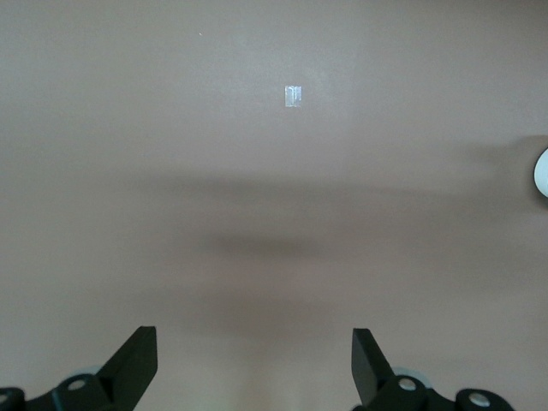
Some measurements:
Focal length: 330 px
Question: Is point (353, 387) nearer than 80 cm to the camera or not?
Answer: yes

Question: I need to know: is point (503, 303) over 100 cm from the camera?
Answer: no

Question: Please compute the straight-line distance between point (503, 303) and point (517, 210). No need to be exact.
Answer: Roughly 18 cm in a straight line.

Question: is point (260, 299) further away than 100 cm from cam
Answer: no

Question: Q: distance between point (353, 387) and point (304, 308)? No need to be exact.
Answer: Estimated: 20 cm.

